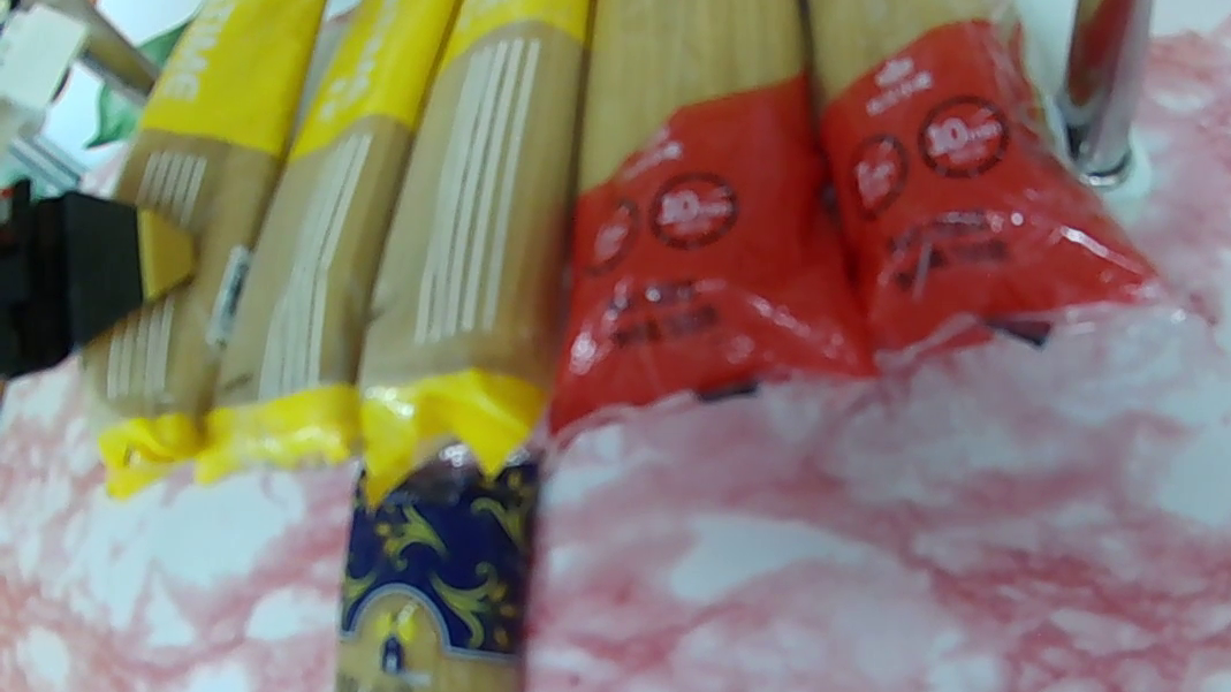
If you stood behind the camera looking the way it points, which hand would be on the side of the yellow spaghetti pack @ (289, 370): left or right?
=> left
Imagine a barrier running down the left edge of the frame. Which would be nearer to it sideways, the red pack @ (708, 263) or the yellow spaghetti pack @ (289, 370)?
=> the yellow spaghetti pack
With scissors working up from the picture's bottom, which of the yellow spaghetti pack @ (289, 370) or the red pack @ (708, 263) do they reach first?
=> the yellow spaghetti pack
